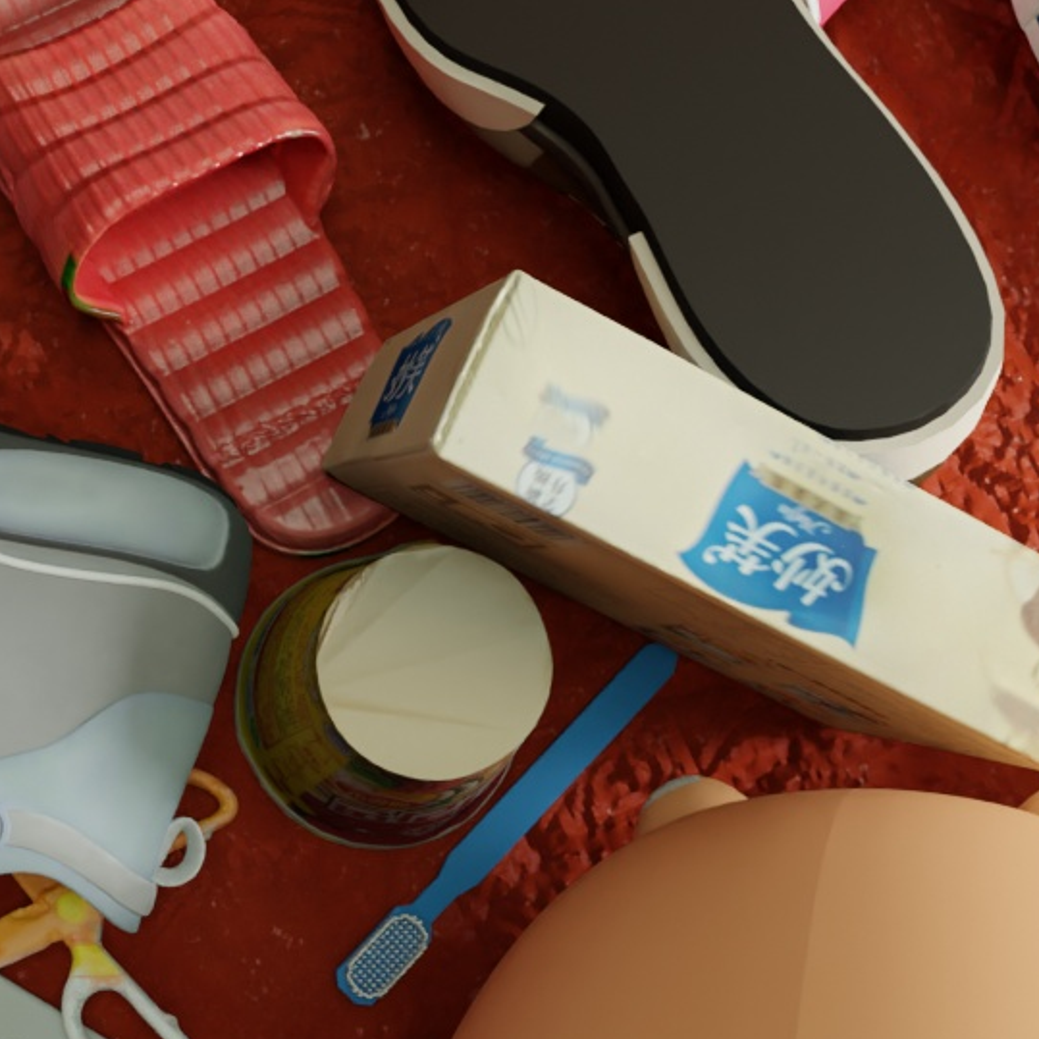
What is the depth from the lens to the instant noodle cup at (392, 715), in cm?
55.1
